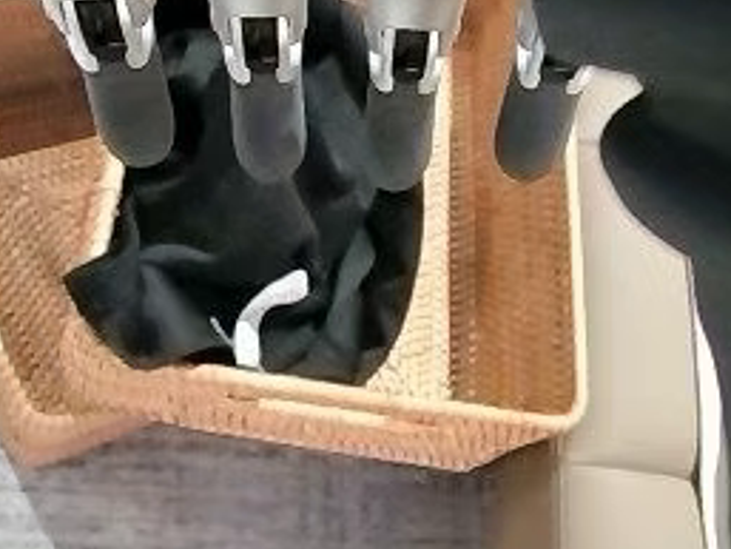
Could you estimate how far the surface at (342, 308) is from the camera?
519 millimeters
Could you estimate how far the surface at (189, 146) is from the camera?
461 millimeters
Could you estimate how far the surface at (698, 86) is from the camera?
64 millimeters
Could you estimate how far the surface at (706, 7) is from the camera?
60 millimeters
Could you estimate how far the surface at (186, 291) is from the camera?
422 millimeters
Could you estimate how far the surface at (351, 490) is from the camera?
679 millimeters
